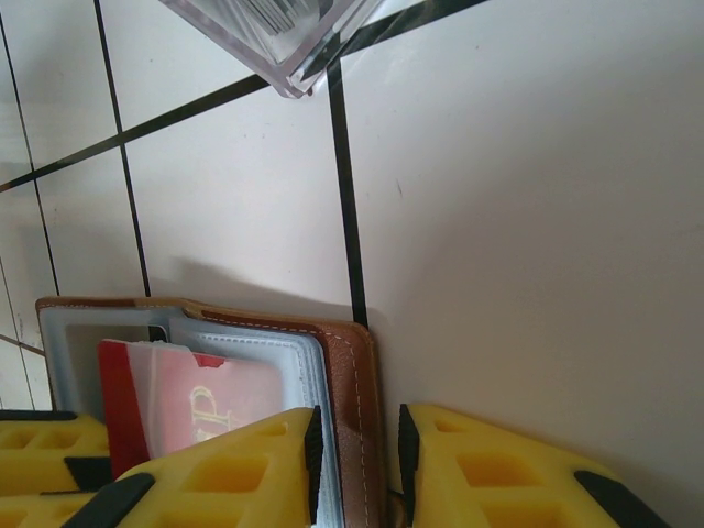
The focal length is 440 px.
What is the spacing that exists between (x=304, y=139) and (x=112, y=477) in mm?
115

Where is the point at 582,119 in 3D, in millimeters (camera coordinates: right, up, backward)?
(34, 22, -63)

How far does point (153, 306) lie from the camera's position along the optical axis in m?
0.13

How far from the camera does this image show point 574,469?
0.06 meters

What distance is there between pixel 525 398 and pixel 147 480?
62 mm

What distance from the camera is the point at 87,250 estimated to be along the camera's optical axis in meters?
0.19

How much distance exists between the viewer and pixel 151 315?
0.13 m

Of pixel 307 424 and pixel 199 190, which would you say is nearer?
pixel 307 424

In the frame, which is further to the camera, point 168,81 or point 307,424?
point 168,81

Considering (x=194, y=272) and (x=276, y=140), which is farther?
(x=194, y=272)

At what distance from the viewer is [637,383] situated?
0.07m

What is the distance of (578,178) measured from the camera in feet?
0.21

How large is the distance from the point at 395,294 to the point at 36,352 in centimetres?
27.7

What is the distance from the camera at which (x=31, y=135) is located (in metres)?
0.21

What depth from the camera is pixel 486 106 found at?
0.07 meters

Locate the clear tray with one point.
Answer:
[274, 28]

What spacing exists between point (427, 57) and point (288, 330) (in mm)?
63

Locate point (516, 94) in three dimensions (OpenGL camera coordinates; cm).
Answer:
(2.6, 2.8, -6.8)
